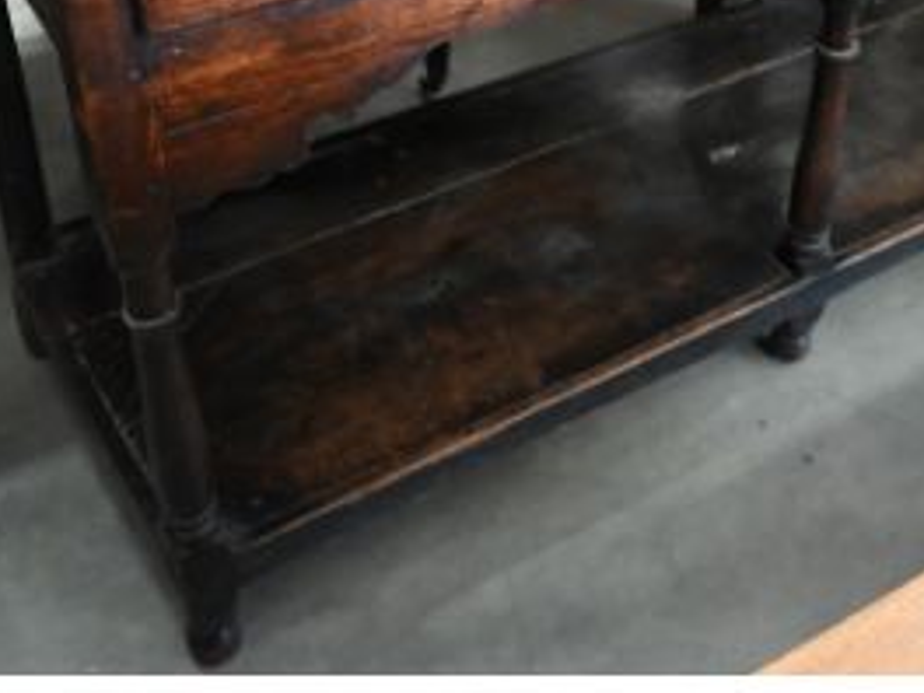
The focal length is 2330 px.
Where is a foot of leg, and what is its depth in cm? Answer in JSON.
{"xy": [211, 603], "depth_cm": 220.7}
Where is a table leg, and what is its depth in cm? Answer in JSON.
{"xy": [141, 250], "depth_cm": 194.5}
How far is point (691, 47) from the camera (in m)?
2.94
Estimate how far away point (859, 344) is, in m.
2.66
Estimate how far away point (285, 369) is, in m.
2.38
